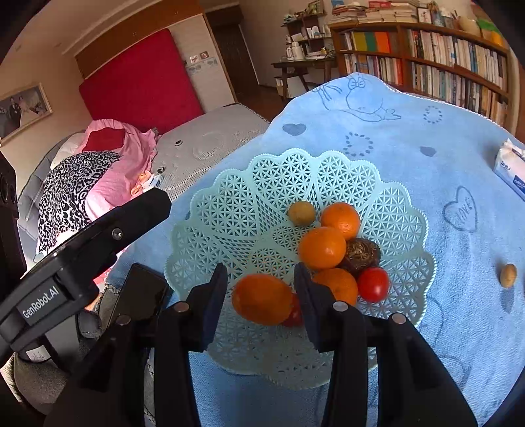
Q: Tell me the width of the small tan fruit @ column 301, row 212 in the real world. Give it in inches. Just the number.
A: 1.1
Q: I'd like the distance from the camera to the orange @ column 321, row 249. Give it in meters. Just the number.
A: 0.148
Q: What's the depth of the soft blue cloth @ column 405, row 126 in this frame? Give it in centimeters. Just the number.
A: 28.5
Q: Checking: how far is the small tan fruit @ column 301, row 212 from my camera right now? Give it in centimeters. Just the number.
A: 20.0
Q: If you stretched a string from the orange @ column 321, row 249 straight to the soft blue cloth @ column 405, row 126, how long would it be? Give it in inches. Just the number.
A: 13.2
